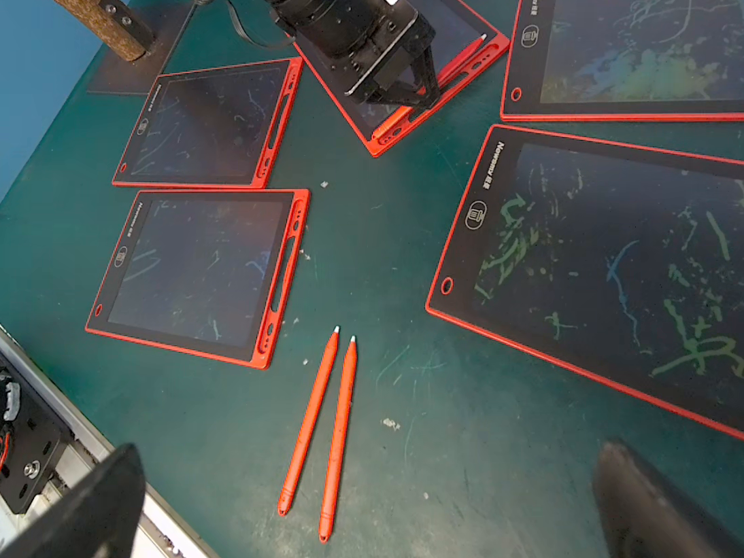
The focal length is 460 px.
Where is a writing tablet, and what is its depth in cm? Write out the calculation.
Pixel: (695, 279)
Edge pixels: (651, 402), (688, 154)
Apparent size = sqrt((688 - 651)^2 + (402 - 154)^2) = 251 px
Physical size: about 14.4 cm
Depth = focal length * physical size / apparent size = 460 * 14.4 / 251 = 26.4 cm
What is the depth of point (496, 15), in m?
0.400
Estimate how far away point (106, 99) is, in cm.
62.0
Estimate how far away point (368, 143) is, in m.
0.401
